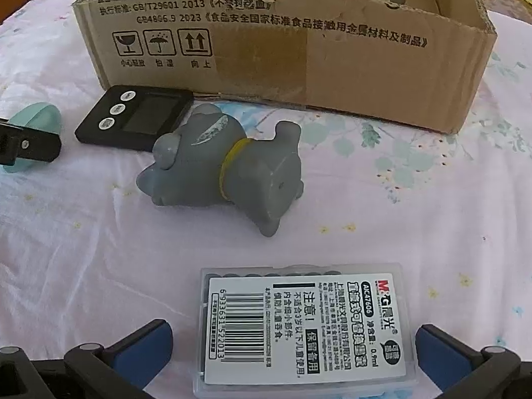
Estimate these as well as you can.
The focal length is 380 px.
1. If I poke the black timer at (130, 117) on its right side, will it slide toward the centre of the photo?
No
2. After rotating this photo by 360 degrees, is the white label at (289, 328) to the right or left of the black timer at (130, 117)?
Right
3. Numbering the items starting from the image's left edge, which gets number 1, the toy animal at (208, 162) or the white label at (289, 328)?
The toy animal
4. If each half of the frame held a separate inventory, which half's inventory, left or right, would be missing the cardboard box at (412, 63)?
Left
